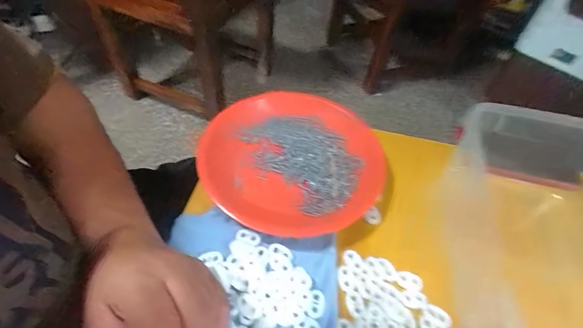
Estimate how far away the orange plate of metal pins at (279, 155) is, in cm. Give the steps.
Opposite edges: (196, 163), (386, 163)
Physical size ≈ 20.7 cm
Apparent size = 386 - 196 = 190 px
Focal length ≈ 310 px
Distance from the camera = focal length · physical size / apparent size = 310 · 20.7 / 190 = 33.8 cm
